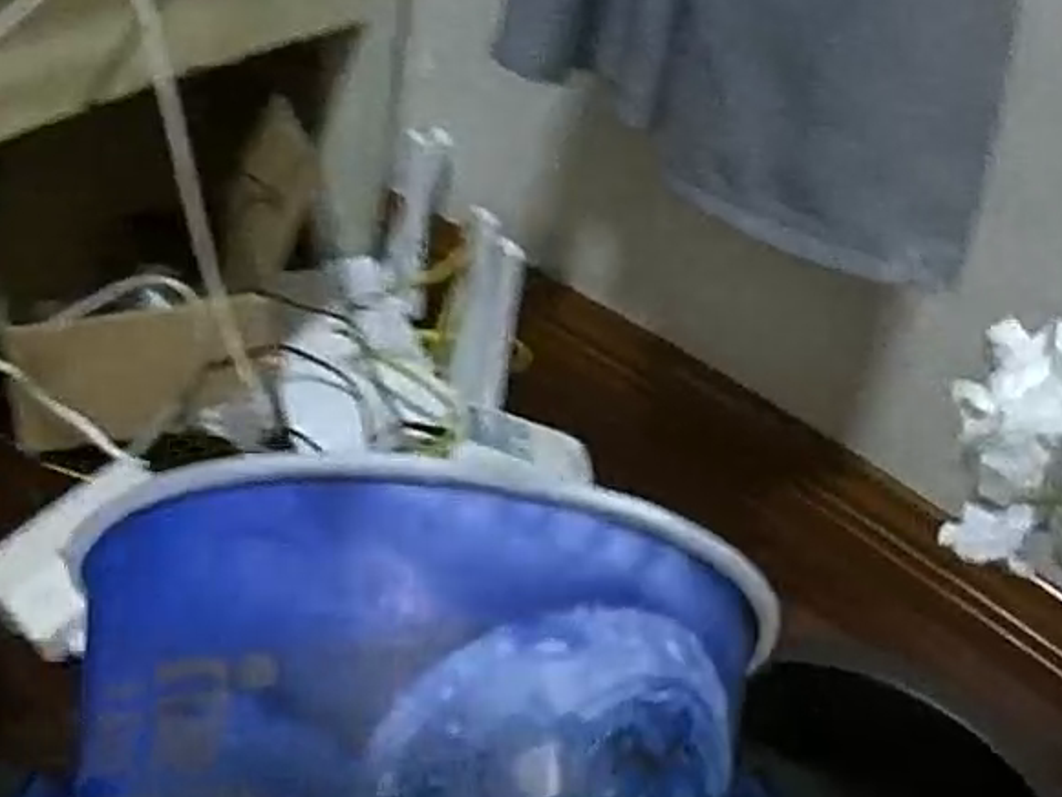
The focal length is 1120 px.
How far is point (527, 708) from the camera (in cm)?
9.4
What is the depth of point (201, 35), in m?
0.72
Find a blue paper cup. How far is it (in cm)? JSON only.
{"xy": [410, 765], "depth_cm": 9.1}
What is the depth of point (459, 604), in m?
0.10
